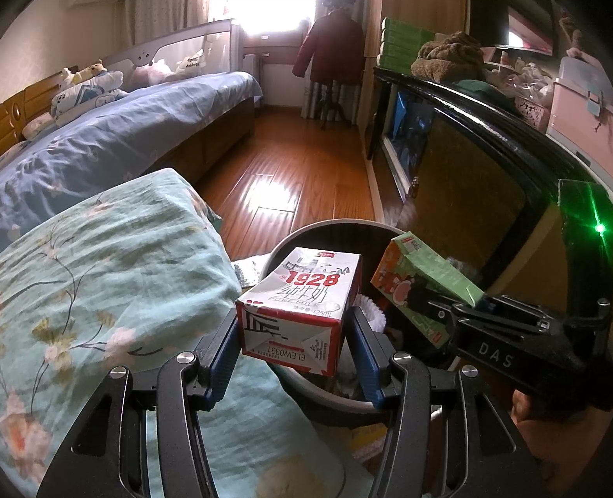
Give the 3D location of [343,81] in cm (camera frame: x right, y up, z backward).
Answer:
(33.9, 142.6, -168.3)

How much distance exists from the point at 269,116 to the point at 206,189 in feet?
4.799

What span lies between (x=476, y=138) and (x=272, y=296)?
1.290 feet

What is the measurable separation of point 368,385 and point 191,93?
1168 mm

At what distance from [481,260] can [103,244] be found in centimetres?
48.4

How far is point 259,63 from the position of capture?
1849 millimetres

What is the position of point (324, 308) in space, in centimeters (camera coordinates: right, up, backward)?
(0.7, -2.4, -9.8)

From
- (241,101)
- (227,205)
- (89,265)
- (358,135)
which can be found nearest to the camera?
(89,265)

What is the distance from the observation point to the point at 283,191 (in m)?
1.177

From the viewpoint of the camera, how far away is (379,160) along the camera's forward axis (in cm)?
101.3

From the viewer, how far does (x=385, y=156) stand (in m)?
0.916

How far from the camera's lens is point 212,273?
7.24 inches

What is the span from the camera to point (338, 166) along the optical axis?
143.8cm

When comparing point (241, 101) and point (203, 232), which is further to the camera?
point (241, 101)

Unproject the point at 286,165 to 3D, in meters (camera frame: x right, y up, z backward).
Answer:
(-0.117, 0.496, -1.375)

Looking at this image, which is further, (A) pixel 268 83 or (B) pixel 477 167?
(A) pixel 268 83

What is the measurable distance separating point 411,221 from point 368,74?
1.537 meters

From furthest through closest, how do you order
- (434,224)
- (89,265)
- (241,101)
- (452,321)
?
1. (241,101)
2. (434,224)
3. (89,265)
4. (452,321)

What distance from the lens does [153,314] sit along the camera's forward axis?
147 mm

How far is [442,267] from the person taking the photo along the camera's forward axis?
165 mm

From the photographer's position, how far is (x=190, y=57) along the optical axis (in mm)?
1273

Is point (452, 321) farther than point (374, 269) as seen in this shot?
No

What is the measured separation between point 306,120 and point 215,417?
95.82 inches
